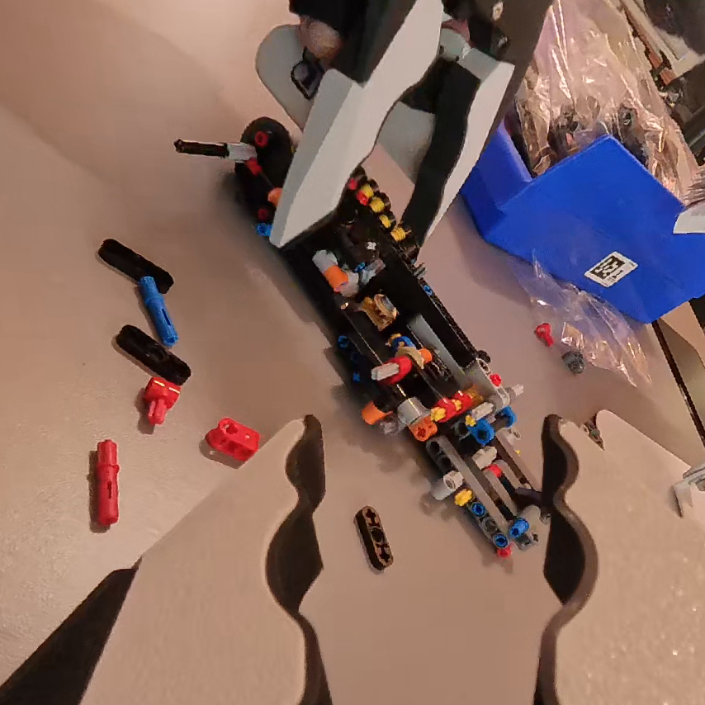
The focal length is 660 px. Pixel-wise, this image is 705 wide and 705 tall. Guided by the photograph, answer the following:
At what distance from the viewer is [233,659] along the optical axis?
7.4 cm

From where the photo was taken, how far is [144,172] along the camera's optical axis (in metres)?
0.28

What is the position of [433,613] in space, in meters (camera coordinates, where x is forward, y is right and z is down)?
(0.223, 0.030, 0.095)

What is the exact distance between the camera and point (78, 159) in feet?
0.85

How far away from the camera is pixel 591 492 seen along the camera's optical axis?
0.331 ft

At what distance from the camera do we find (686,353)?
2.267ft

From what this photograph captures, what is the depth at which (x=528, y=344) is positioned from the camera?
42.4cm

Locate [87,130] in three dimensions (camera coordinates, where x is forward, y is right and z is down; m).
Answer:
(0.274, -0.091, -0.073)

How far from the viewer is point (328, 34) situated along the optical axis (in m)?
0.27

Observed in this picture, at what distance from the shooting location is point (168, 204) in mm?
278

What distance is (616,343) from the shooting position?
508 millimetres
